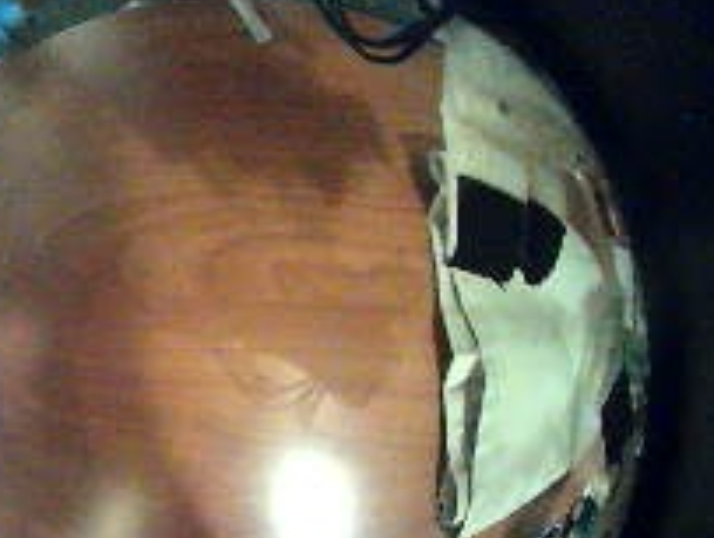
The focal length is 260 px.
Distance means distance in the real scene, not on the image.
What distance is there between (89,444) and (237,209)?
18.9cm

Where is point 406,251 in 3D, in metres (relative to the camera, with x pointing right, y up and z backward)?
(0.031, 0.012, -0.189)

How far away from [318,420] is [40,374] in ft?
0.647

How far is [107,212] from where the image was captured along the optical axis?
0.382ft

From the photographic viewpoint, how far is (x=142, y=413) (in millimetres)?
104

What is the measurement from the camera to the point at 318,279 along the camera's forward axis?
0.162 metres

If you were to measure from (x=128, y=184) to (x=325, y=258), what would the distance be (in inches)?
5.03

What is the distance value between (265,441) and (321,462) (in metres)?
0.042

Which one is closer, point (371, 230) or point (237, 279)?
point (237, 279)

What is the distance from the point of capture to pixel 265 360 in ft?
0.465

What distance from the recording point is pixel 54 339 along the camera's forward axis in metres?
0.085

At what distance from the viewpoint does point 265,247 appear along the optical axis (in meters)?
0.152

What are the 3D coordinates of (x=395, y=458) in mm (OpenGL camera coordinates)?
(42, -123, -173)

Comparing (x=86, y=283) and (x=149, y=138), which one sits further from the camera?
(x=149, y=138)

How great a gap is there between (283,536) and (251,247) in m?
0.205

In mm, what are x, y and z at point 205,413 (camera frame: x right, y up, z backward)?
(-80, -83, -122)

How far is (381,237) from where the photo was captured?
18.3 centimetres

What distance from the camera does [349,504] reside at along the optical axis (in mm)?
156

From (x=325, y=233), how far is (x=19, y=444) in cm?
28.1

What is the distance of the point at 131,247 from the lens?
0.119m

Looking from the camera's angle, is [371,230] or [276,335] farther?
[371,230]
